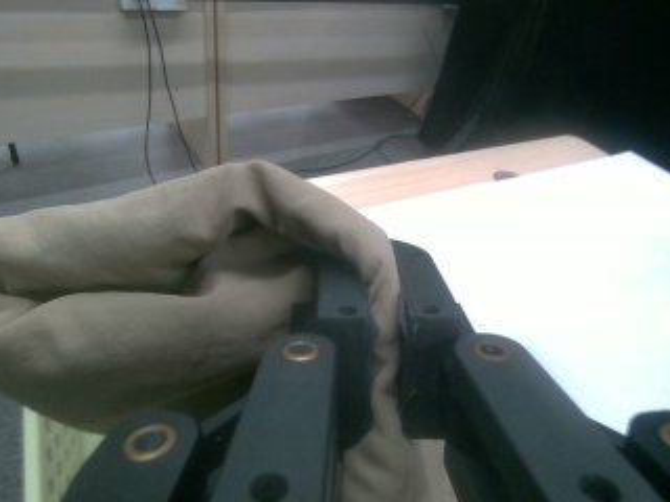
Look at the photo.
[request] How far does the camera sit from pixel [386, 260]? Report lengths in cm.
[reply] 9.4 cm
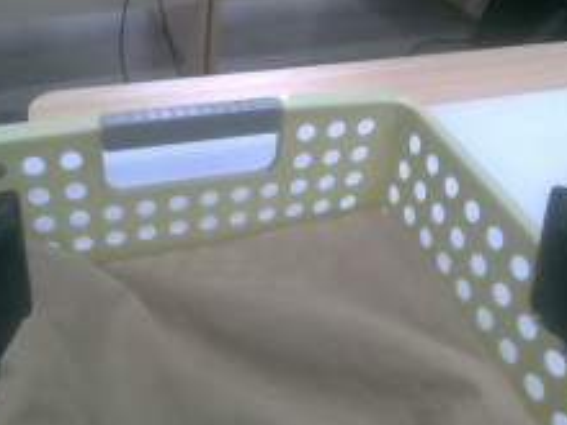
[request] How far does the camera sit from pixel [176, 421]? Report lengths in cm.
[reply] 20.1 cm
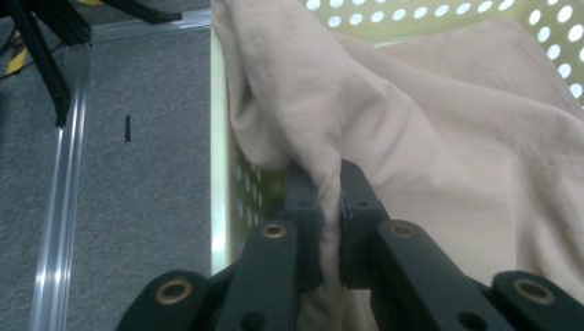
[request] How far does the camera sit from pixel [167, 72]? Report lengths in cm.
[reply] 103.1 cm
